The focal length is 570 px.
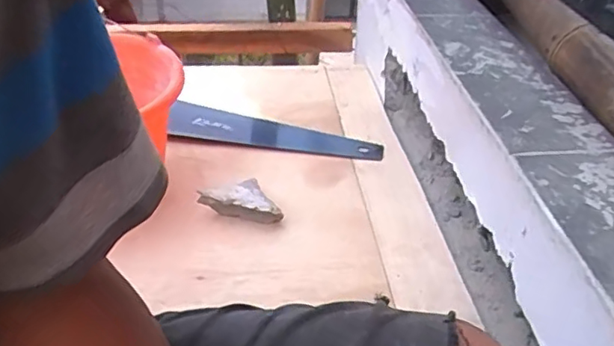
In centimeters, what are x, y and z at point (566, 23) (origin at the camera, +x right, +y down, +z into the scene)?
(27.7, -16.0, 59.2)

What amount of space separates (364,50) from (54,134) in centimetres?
79.8

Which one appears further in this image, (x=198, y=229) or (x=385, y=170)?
(x=385, y=170)

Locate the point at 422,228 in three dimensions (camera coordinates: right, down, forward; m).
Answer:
(0.142, 0.068, 0.693)

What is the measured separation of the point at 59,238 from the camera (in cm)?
29.1

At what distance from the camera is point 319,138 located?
0.858m

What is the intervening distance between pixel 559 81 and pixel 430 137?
0.288 meters

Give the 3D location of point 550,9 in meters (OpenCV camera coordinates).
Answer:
(0.269, -0.181, 0.613)

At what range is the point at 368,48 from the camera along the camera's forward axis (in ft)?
3.242

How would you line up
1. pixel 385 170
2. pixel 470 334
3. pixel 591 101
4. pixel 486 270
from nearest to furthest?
pixel 470 334, pixel 591 101, pixel 486 270, pixel 385 170

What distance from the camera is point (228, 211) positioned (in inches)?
27.40

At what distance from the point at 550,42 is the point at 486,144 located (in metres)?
0.185

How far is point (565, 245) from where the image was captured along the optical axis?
1.328ft

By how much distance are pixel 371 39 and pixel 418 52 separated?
24.1 centimetres

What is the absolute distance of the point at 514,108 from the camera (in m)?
0.552

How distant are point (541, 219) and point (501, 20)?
1.228 ft

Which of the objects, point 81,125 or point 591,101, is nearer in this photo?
point 81,125

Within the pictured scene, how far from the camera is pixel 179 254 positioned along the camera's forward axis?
649 mm

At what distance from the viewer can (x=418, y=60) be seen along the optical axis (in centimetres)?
73.2

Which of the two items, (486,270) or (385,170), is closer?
(486,270)

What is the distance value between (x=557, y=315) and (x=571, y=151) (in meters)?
0.155

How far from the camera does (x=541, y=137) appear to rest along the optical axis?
514 millimetres

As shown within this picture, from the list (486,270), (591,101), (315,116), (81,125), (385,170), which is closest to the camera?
(81,125)
